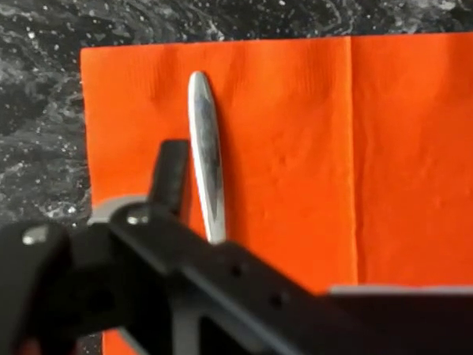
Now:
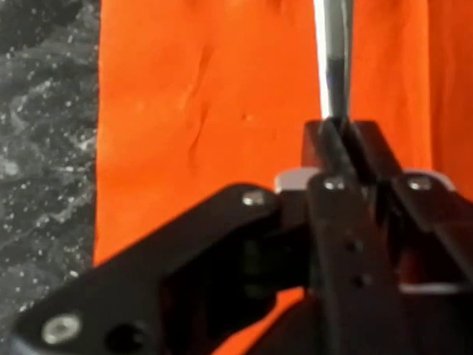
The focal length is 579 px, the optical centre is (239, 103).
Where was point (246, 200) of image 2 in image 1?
on the gripper
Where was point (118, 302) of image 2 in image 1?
on the gripper
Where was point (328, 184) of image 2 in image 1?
on the gripper
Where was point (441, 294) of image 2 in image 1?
on the gripper
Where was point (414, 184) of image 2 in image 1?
on the gripper
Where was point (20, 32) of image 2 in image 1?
out of view
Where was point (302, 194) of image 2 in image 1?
on the gripper
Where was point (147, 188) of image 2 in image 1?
hidden
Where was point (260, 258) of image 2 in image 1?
on the gripper
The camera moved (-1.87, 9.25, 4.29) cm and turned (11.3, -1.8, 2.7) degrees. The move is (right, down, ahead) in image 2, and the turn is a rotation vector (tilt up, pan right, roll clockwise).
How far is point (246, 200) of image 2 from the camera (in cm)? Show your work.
Same point in image 1: it moves with the camera, so can't triangulate
Depth by eye ≈ 11.9 cm
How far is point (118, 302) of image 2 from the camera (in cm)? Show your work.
Same point in image 1: it moves with the camera, so can't triangulate
Depth by eye ≈ 9.1 cm
